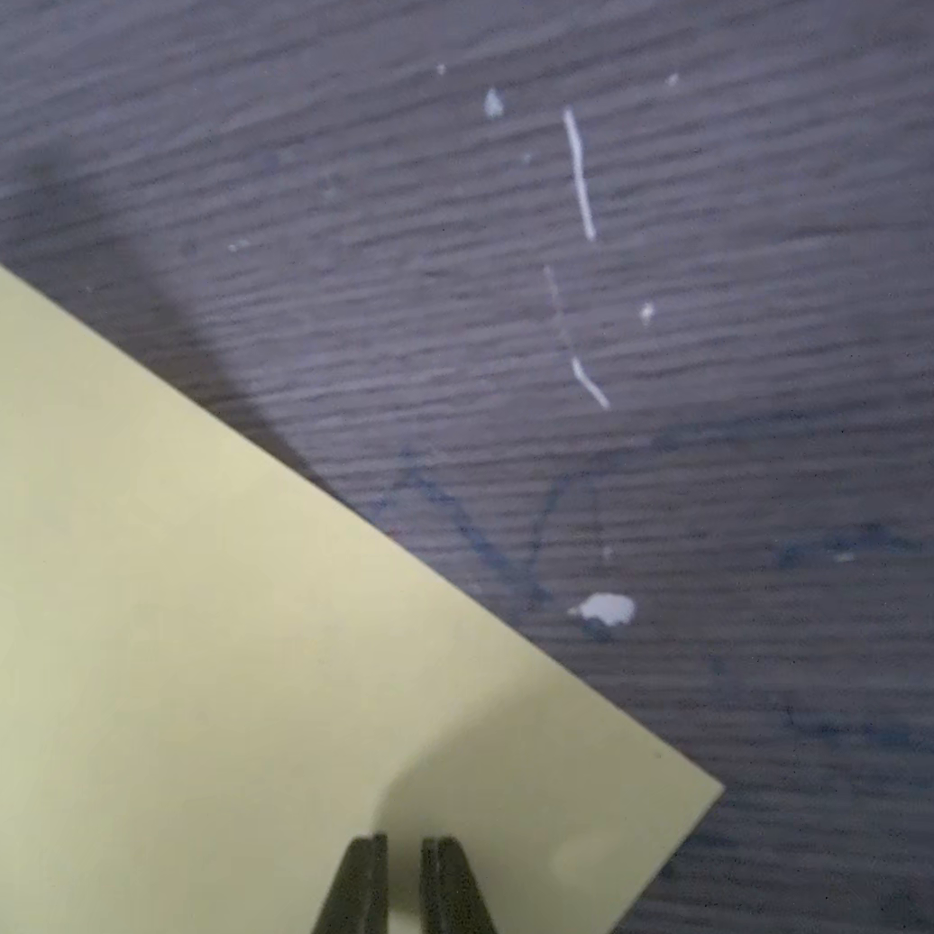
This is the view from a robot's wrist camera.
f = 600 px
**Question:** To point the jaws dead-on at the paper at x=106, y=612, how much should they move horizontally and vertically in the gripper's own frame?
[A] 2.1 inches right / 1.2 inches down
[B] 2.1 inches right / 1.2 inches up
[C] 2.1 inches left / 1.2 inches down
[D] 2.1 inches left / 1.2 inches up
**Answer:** [D]

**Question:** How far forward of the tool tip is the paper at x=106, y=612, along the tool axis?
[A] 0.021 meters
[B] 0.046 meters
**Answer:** [A]

